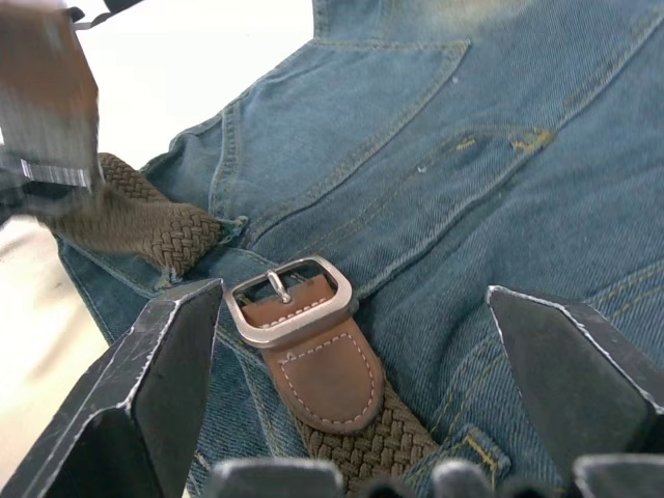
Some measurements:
how far away is point (249, 167) from the camera in this shot
(in inches) No need to be exact.
Answer:
The camera is 10 in from point (249, 167).
When you look at this picture and think about how far things are from the camera, which would you say is nearer, point (321, 421) or the buckle located at (292, 301)?
Answer:
Pretty sure it's point (321, 421).
Camera-to-point (176, 243) range? (in inches) No need to be exact.
Answer:
That's 7 in.
What's the depth of point (391, 156) in this frame? (in inches) No need to be exact.
Answer:
Around 8 in.
